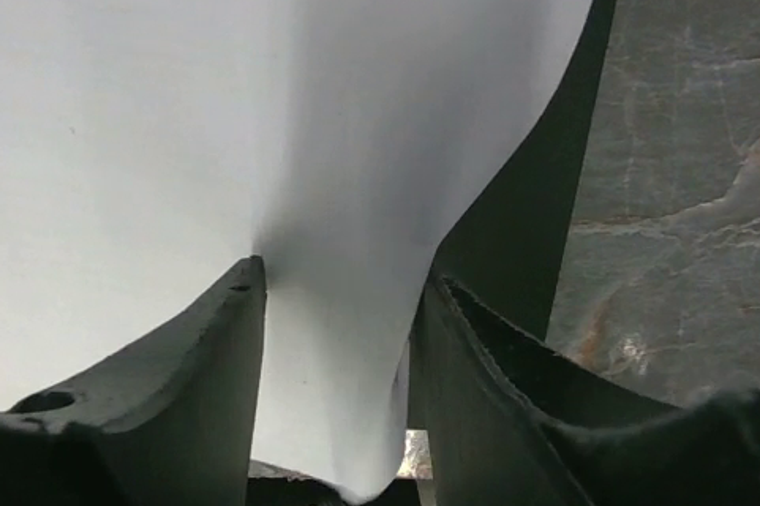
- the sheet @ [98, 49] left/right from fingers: left by 2.1 in
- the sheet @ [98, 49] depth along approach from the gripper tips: 1.5 in
